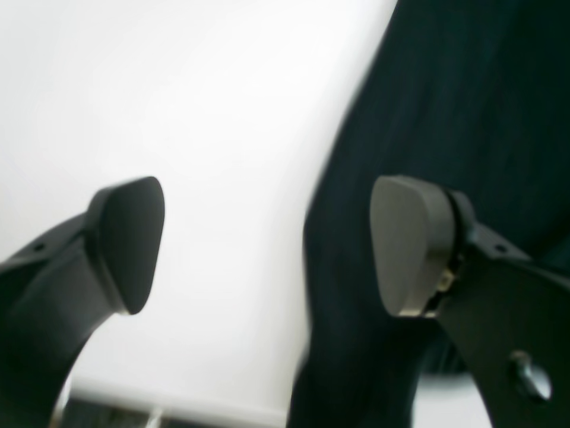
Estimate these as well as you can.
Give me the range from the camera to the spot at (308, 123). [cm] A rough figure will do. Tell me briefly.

Around 25 cm.

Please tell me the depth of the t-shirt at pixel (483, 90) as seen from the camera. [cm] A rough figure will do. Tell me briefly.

Roughly 23 cm.

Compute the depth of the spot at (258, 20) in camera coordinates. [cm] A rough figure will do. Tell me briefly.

25 cm, roughly.

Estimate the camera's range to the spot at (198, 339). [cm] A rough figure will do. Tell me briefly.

Maybe 25 cm.

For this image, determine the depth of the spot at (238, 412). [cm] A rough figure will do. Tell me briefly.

Around 24 cm.

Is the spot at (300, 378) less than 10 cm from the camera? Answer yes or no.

no

